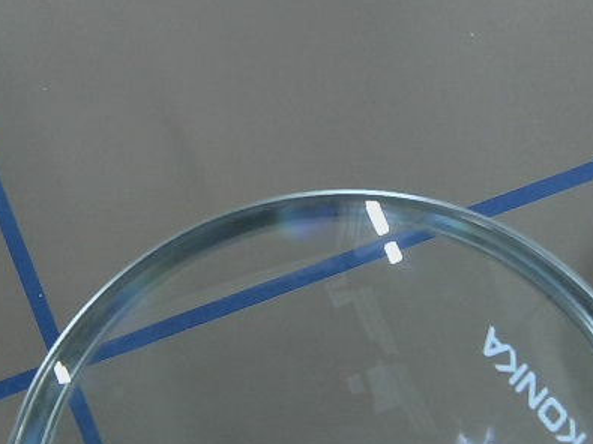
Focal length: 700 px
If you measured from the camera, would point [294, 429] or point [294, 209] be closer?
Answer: point [294, 209]
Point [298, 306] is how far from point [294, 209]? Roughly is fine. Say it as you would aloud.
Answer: eight inches
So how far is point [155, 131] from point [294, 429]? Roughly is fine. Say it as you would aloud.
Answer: seven inches
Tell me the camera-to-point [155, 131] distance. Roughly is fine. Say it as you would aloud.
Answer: sixteen inches
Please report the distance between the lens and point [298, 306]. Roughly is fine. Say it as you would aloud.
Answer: sixteen inches
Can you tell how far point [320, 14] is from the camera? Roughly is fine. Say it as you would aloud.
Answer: sixteen inches
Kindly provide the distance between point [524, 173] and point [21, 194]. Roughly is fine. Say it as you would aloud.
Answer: eleven inches
